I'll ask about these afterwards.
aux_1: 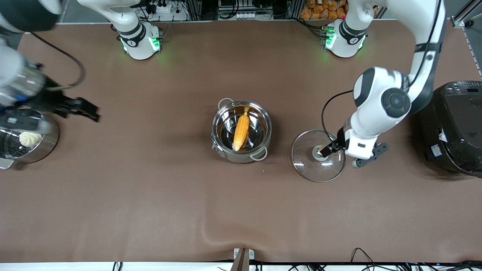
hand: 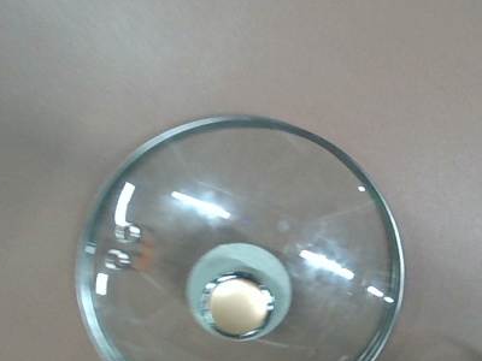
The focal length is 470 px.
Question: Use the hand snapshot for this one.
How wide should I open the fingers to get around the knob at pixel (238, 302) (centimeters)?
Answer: 3.9 centimetres

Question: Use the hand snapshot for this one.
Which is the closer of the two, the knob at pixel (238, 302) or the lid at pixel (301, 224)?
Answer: the knob

